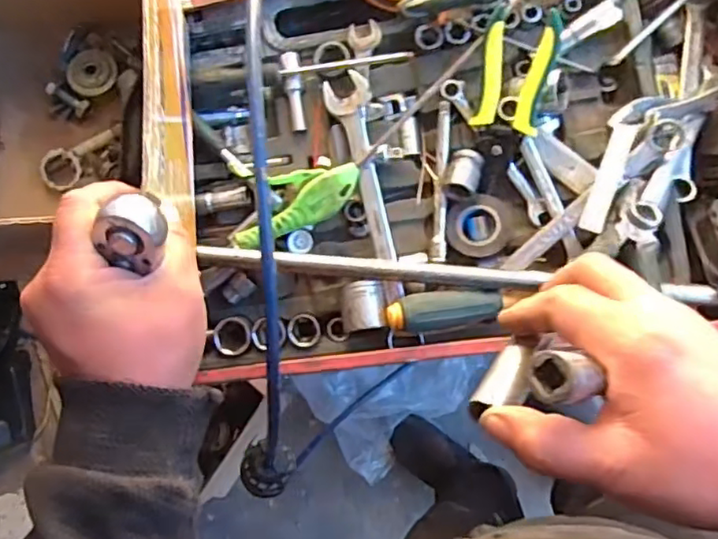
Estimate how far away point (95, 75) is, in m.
0.568
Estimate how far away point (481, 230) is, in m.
0.558
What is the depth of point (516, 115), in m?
0.529
